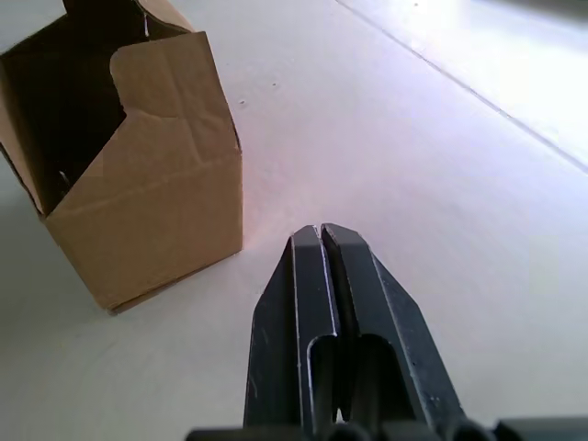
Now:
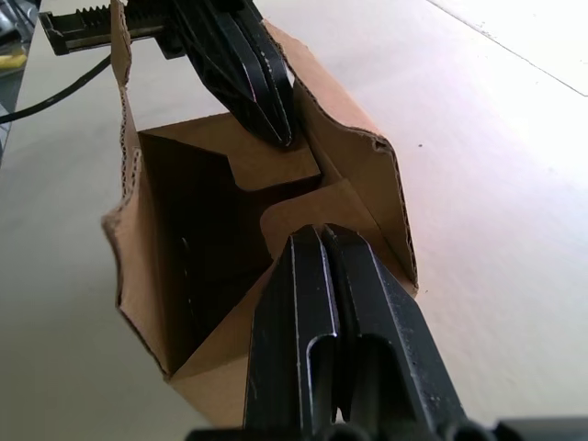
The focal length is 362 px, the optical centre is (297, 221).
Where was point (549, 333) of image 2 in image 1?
[363, 202]
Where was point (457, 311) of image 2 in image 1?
[300, 196]
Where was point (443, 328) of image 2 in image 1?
[289, 208]
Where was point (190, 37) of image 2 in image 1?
out of view
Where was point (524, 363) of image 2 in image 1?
[345, 223]
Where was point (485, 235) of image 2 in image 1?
[324, 142]
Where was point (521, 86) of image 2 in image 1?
[360, 32]
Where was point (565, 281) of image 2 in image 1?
[377, 168]
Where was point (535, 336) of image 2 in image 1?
[353, 205]
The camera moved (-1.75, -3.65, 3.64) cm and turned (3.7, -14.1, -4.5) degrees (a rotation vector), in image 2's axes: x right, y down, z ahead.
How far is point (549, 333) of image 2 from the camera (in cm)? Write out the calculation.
Match in image 1: (363, 202)
Lens distortion: small
Without the rotation = (363, 202) rotated by (-3.7, 14.1, 4.5) degrees = (462, 234)
Disparity in y = 234 - 333 = -99 px
Pixels from centre = 234 - 221 = 13 px
Depth = (focal length × move down - pixels from centre × move ahead) / disparity = (362 × (-3.65) - 13 × 3.64) / (-99) = (-1321.3 - 47.32) / (-99) = -1368.62 / (-99) = 13.8 cm
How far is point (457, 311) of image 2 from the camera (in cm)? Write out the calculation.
Match in image 1: (300, 196)
Lens distortion: small
Without the rotation = (300, 196) rotated by (-3.7, 14.1, 4.5) degrees = (392, 223)
Disparity in y = 223 - 311 = -88 px
Pixels from centre = 223 - 221 = 2 px
Depth = (focal length × move down - pixels from centre × move ahead) / disparity = (362 × (-3.65) - 2 × 3.64) / (-88) = (-1321.3 - 7.28) / (-88) = -1328.58 / (-88) = 15.1 cm
